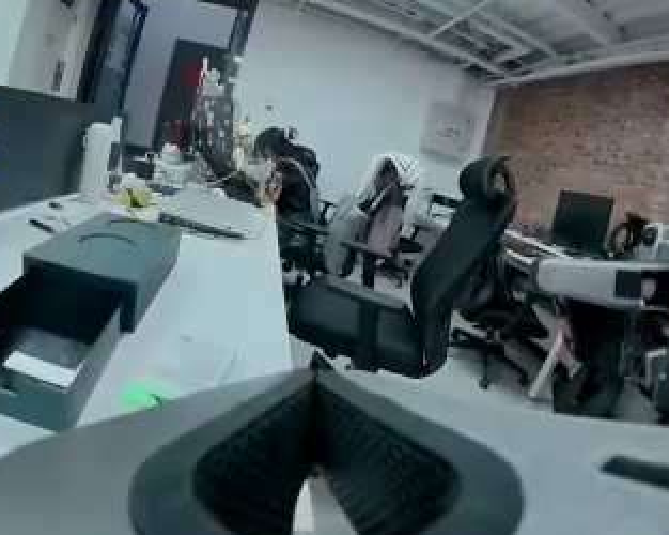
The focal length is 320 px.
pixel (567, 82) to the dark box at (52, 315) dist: 4.07 metres
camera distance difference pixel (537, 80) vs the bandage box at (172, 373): 2.67 metres
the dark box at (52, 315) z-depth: 0.30 metres
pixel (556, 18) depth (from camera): 2.11 metres
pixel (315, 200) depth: 1.92 metres
